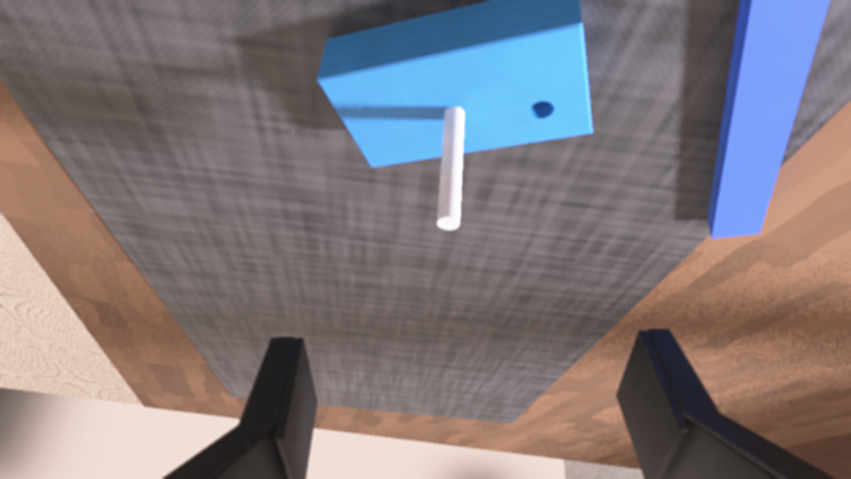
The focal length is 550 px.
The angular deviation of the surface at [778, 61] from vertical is 90 deg.
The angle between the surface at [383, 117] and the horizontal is 0 deg.
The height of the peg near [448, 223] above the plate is 0.03 m.
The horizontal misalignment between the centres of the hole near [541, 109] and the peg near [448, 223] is 0.02 m.
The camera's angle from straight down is 59 deg.
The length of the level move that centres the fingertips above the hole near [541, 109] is 0.02 m.
